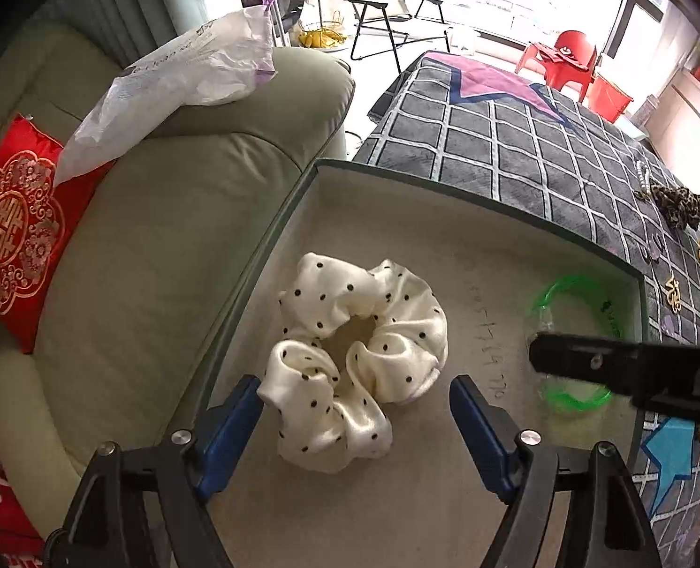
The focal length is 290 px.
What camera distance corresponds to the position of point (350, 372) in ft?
0.359

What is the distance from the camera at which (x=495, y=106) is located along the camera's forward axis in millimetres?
225

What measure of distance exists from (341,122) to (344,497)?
0.468 meters

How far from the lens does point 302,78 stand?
346mm

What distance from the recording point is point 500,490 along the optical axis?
0.189ft

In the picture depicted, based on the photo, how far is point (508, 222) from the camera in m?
0.134

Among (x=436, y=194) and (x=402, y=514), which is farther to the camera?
(x=436, y=194)

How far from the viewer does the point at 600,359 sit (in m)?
0.076

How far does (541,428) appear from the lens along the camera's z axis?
0.112 meters

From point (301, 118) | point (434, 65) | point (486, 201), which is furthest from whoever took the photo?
point (301, 118)

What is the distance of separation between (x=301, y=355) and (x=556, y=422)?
0.137 m

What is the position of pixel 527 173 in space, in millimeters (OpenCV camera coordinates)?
(137, -89, 183)

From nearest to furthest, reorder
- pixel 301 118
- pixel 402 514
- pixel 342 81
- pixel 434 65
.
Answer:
pixel 402 514
pixel 434 65
pixel 301 118
pixel 342 81

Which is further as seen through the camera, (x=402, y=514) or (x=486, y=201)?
(x=486, y=201)

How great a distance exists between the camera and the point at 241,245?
0.331 meters

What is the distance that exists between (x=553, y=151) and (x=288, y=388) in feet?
0.925

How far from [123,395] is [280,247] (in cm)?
29.3

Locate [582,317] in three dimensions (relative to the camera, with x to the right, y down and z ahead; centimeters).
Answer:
(14.0, 1.7, 13.2)

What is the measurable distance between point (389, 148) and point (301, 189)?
86 mm

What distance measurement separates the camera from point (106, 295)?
27.0 centimetres

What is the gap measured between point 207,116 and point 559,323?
0.475 meters

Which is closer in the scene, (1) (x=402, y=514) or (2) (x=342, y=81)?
(1) (x=402, y=514)

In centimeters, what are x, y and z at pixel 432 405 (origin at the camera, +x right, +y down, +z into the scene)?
(3.8, 5.6, 12.3)
